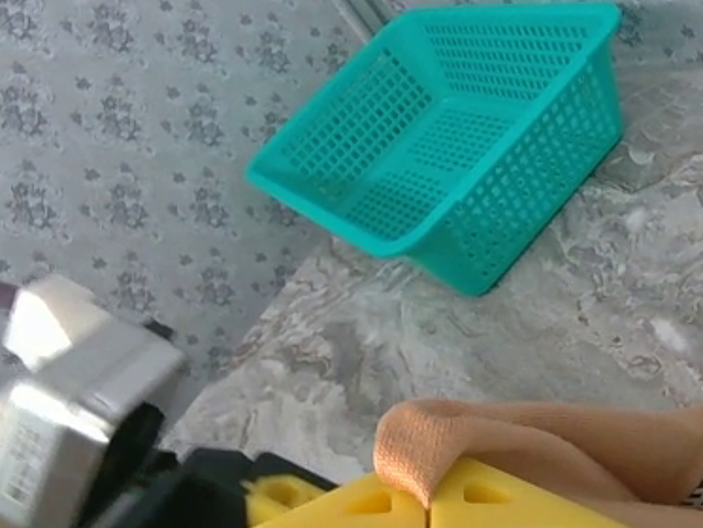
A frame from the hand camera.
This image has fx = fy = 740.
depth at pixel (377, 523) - 7.6 cm
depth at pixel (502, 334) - 52.9 cm
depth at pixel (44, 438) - 17.1 cm
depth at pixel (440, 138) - 77.1 cm
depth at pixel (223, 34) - 78.0 cm
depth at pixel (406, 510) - 7.9 cm
